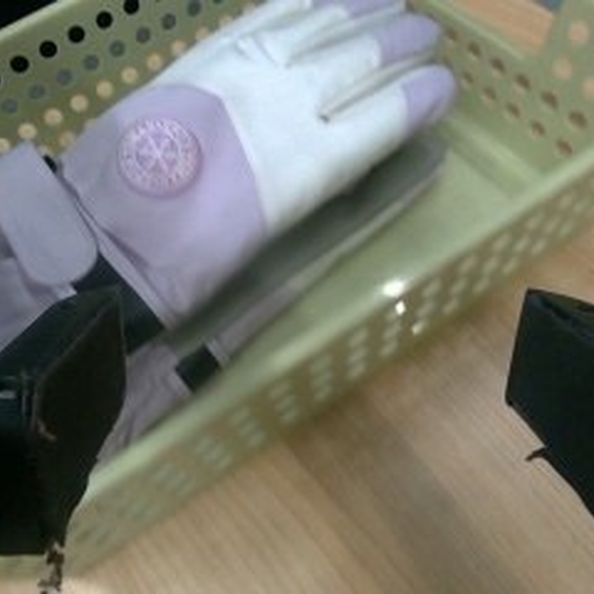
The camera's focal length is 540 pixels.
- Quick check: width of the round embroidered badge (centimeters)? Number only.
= 2.8
